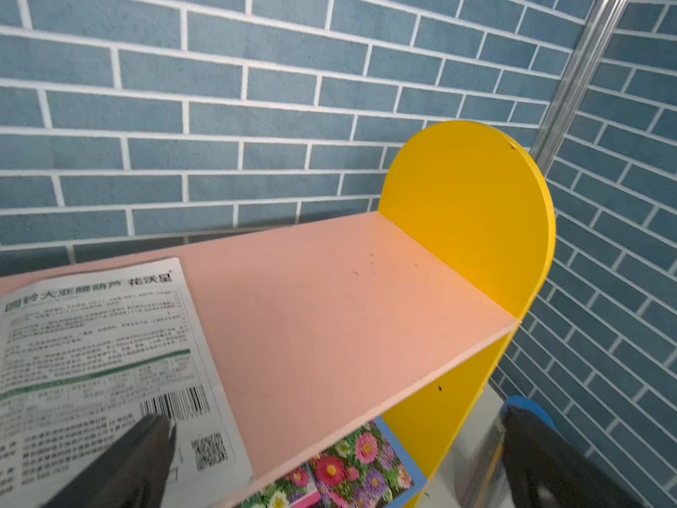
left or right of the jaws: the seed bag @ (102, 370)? left
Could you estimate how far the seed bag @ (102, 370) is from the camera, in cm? 19.9 centimetres
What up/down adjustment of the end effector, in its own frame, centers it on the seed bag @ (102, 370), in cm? down: 7.4 centimetres
